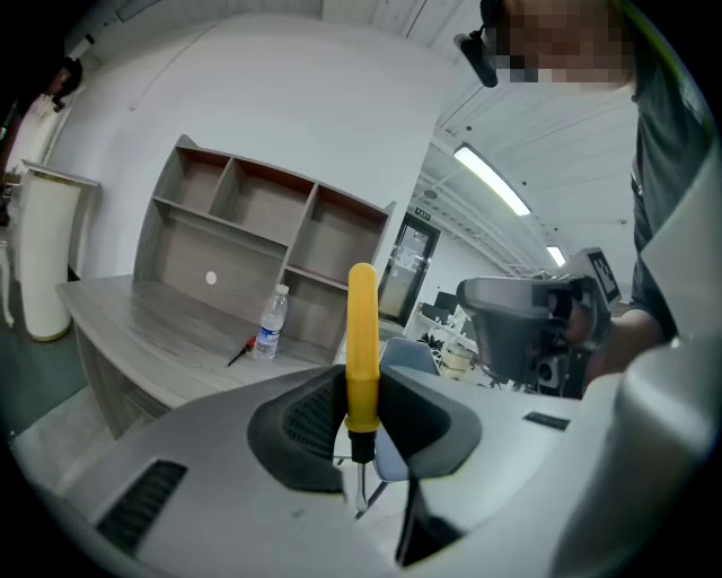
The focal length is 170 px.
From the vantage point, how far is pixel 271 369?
394 millimetres

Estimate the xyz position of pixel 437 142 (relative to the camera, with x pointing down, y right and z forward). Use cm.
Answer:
(-146.3, 77.7, 132.6)

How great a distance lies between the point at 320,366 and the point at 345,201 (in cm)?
53.9

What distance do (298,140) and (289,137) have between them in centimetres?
4.2

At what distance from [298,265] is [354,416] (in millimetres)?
559

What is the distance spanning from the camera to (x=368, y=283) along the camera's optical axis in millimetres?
105

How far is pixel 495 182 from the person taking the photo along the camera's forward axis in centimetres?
122.0

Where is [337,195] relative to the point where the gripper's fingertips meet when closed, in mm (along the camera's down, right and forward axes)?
(-338, -78, 380)

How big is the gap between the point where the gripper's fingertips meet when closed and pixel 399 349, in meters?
0.730

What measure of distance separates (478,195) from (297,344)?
2.853 m

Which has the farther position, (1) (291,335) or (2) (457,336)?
(2) (457,336)

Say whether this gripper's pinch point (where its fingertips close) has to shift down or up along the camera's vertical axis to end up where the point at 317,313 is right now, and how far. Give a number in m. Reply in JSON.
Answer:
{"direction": "down", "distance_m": 0.046}

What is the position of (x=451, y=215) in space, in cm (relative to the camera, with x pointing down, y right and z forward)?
(-138.9, 176.1, 290.1)

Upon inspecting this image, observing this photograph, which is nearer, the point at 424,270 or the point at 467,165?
the point at 467,165

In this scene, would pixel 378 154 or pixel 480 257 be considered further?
pixel 480 257

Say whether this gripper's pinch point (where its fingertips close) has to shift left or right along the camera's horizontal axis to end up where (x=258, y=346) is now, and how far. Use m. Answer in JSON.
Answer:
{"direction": "left", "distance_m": 0.277}

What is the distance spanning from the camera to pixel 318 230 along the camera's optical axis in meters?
0.581

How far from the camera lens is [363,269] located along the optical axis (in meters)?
0.107

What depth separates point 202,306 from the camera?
0.493m

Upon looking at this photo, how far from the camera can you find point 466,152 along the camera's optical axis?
43.12 inches

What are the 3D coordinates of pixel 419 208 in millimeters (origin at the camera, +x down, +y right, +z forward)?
(-1286, 957, 2544)

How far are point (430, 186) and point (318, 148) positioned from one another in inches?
86.86

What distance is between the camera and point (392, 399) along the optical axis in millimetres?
83

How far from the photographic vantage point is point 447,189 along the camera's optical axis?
2057 mm

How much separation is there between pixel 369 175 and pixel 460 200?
230.0cm

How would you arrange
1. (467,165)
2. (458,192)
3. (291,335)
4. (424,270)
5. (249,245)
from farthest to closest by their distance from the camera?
(424,270) > (458,192) > (467,165) > (291,335) > (249,245)

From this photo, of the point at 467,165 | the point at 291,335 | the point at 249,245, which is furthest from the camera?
the point at 467,165
